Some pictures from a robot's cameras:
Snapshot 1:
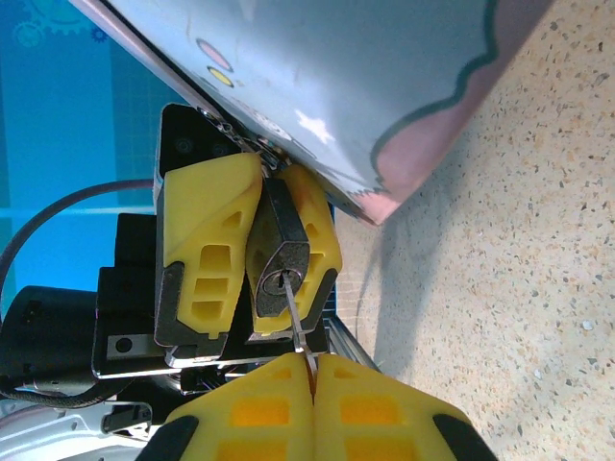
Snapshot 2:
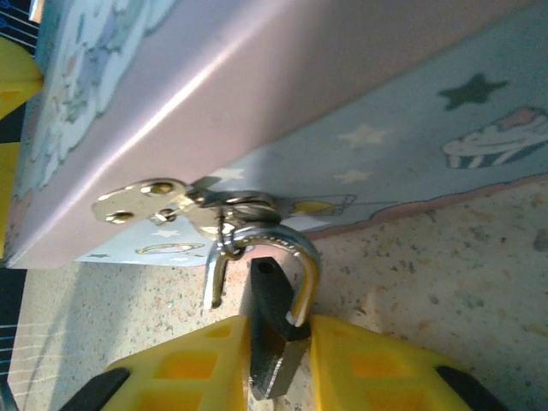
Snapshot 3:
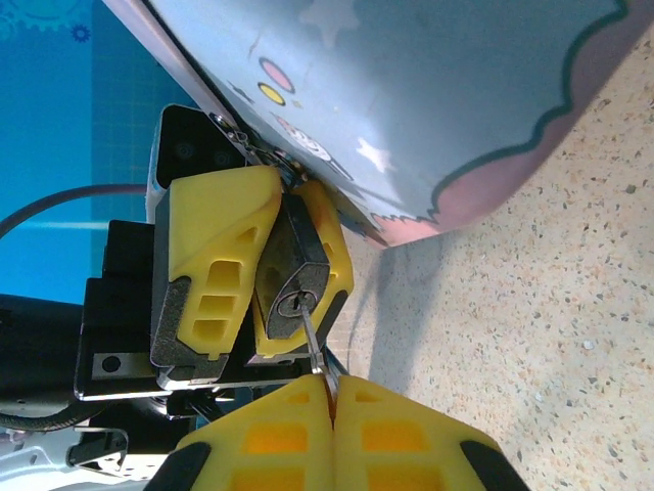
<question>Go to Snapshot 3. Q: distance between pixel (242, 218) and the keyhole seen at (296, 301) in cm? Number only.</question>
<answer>2.7</answer>
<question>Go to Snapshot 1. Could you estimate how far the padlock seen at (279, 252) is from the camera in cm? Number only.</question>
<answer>9.7</answer>
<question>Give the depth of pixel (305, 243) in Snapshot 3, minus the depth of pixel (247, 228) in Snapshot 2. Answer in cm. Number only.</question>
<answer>2.8</answer>
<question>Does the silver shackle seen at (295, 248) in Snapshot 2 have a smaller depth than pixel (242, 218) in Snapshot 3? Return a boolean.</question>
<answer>true</answer>
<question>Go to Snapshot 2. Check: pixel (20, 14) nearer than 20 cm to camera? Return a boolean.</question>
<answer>false</answer>
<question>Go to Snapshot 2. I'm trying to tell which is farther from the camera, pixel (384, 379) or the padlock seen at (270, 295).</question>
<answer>padlock seen at (270, 295)</answer>
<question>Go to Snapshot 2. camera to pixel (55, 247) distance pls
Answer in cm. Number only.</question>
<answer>8.3</answer>
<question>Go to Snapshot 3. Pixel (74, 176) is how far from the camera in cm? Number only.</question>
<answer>68.4</answer>
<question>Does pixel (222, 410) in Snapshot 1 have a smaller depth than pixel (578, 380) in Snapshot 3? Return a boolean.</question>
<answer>true</answer>
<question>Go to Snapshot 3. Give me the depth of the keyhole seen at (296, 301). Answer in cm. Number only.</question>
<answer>11.1</answer>
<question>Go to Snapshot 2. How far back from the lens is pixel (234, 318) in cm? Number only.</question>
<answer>8.8</answer>
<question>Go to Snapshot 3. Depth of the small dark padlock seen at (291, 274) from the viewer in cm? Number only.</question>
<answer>10.2</answer>
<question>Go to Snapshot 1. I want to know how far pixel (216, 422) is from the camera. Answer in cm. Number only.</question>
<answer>6.3</answer>
